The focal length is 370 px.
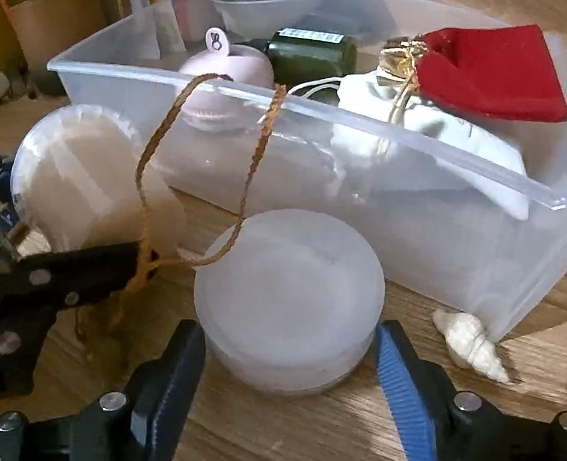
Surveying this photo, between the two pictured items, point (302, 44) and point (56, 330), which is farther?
point (302, 44)

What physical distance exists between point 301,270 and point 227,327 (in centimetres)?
3.1

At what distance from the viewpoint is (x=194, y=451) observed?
0.364ft

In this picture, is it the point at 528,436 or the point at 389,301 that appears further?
the point at 389,301

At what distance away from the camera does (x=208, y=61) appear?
20.4 cm

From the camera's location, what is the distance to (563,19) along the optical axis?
219mm

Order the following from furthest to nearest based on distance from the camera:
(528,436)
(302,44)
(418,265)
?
1. (302,44)
2. (418,265)
3. (528,436)

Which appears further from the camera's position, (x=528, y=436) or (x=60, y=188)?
(x=60, y=188)

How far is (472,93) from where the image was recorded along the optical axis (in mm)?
135

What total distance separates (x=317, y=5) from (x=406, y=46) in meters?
0.110

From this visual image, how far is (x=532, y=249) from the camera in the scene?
0.091 m

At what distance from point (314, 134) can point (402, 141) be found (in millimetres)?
29

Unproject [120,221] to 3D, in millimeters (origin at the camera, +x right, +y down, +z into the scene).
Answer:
(-57, -3, 121)

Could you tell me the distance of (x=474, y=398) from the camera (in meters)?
0.070

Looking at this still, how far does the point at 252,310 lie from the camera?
0.114m

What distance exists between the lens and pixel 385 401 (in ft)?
0.392

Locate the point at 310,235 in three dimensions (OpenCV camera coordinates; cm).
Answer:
(1.0, 0.2, 13.2)

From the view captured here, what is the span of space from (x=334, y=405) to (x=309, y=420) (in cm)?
1.0

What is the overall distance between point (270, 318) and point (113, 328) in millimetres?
76

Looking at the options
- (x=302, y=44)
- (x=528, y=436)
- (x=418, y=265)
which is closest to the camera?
(x=528, y=436)

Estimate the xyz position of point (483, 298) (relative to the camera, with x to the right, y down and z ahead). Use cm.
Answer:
(7.4, 2.5, 12.2)

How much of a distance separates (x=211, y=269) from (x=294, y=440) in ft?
0.217

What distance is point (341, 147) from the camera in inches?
4.33
